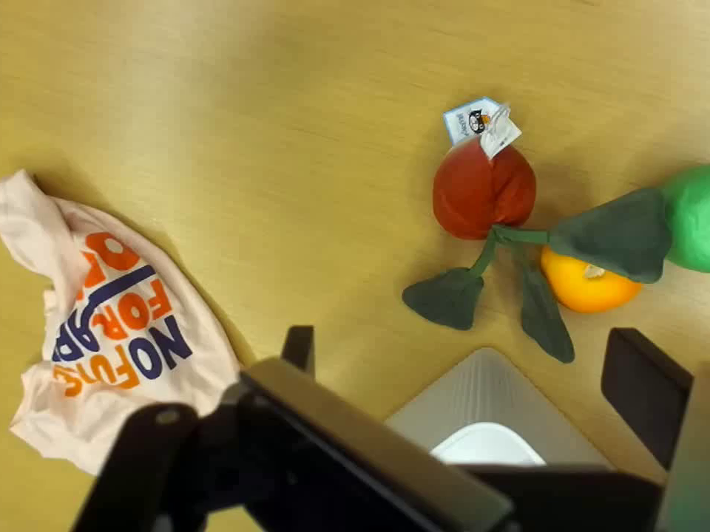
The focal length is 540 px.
[request] What's the camera depth reading for the point at (373,97) (cm)? A rough figure will do. Number only.
[reply] 46
[request] What depth would a depth sensor at the camera report for the point at (17,190) (cm)? A rough figure will do. Number only.
[reply] 52
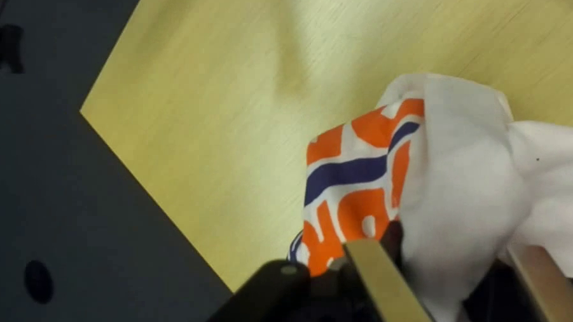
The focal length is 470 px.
[request] What's the camera depth reading for the point at (34,174) (cm)? A rough figure will do. Number only.
[reply] 209
[request] What depth would a depth sensor at the camera report for the point at (132,163) (cm)? A rough figure will do. Number only.
[reply] 60
